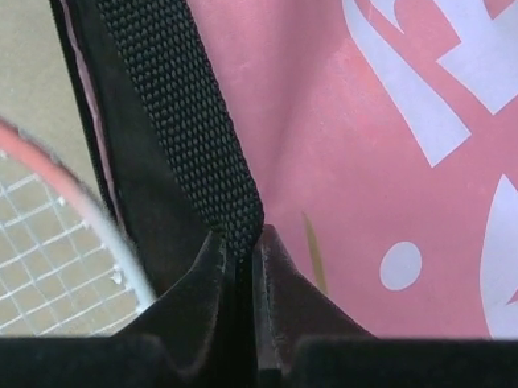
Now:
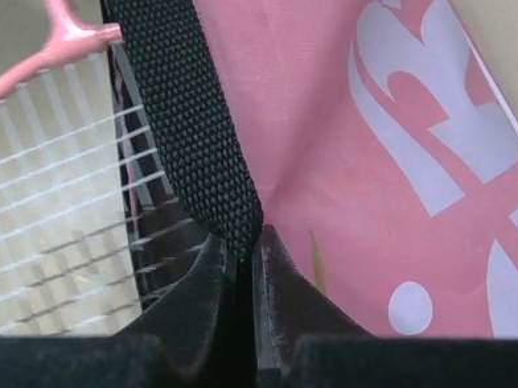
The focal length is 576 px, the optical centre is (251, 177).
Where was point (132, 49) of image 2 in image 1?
moved
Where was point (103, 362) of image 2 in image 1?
on the gripper
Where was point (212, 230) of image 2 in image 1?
on the gripper
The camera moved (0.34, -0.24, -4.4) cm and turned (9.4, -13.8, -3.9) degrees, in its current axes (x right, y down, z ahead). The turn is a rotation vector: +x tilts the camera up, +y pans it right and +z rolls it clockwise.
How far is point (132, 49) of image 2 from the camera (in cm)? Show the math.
Same point in image 1: it moved, so can't triangulate
Estimated depth ≈ 13.2 cm
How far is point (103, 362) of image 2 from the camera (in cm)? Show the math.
Same point in image 1: it moves with the camera, so can't triangulate
Estimated depth ≈ 3.4 cm
